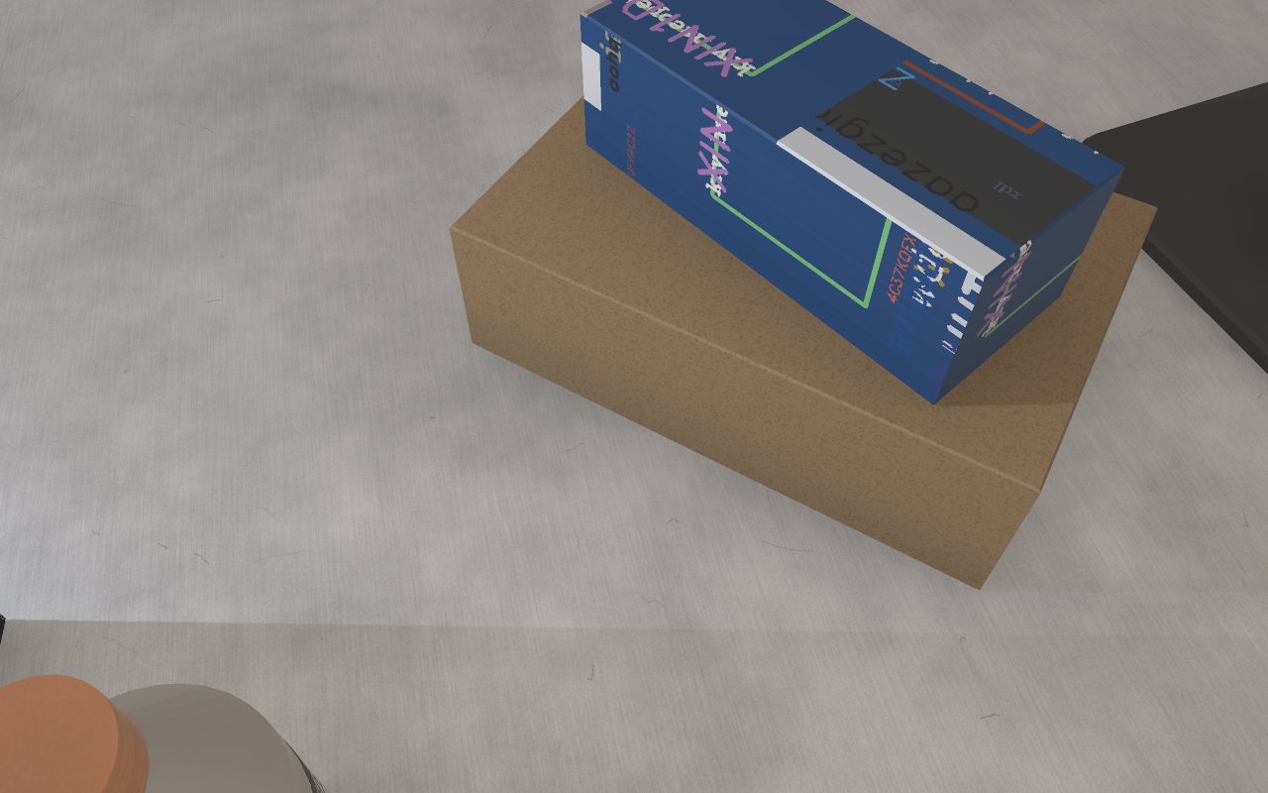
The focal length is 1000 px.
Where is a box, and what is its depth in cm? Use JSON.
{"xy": [846, 171], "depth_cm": 29.0}
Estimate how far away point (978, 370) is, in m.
0.319
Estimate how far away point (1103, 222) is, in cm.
36.0
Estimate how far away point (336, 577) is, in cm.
34.8
